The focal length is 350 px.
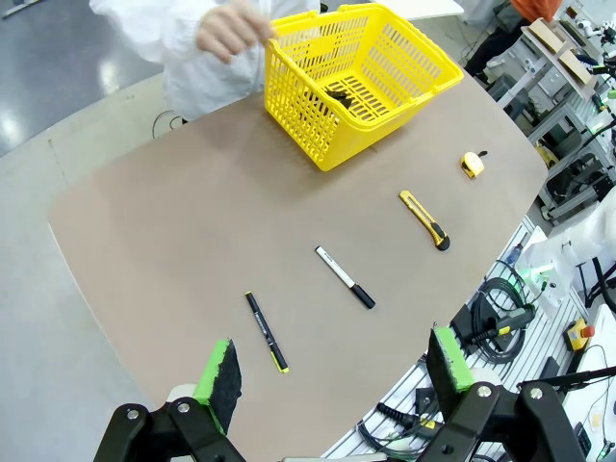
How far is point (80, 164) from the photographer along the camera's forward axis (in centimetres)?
139.5

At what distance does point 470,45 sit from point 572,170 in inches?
68.60

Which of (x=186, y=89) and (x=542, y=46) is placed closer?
(x=186, y=89)

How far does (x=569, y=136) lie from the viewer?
2082mm

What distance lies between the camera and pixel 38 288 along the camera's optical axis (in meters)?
1.136

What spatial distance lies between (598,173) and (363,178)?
2.341 m

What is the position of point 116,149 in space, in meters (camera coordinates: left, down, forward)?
(0.919, -0.411, 1.478)

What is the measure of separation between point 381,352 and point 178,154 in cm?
48.8

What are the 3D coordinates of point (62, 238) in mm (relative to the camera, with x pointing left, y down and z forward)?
(399, 6, 469)

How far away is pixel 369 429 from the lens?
0.621 meters

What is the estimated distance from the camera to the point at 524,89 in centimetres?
201.6

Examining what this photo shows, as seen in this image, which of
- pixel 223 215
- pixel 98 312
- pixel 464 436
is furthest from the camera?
pixel 223 215

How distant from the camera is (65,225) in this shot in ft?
1.566

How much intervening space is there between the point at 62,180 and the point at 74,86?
2.128ft

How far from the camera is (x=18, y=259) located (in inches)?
45.04

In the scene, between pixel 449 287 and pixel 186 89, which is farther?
pixel 186 89

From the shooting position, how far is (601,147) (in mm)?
1517
